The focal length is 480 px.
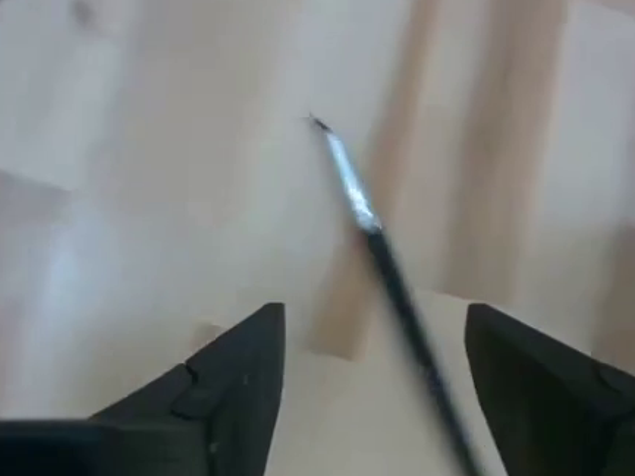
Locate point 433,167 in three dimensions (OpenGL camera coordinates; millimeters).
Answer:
(36, 22, -146)

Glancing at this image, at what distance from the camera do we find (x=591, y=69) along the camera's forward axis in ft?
0.517

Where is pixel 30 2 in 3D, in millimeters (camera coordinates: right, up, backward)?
(-79, 65, -134)

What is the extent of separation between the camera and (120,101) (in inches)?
5.30

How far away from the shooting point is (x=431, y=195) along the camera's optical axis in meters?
0.145

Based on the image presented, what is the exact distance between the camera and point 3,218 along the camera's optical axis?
0.127 meters

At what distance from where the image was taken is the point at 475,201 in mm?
147

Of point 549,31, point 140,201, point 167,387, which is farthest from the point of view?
point 549,31

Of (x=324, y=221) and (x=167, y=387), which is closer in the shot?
(x=167, y=387)

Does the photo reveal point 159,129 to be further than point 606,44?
No

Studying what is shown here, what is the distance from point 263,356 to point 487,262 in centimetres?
8.9

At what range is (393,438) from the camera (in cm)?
13.6

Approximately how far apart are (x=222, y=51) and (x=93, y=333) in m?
0.087

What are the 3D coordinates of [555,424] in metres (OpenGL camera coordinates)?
(0.036, -0.028, -0.070)

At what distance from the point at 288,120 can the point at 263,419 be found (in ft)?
0.285

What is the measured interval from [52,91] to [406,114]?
101 mm

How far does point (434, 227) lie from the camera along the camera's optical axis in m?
0.144

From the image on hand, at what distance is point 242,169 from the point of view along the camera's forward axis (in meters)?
0.138

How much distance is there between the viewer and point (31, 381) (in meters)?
0.125

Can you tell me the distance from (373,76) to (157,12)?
2.57 inches

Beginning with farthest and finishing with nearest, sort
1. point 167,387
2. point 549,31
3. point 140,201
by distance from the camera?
point 549,31 > point 140,201 > point 167,387
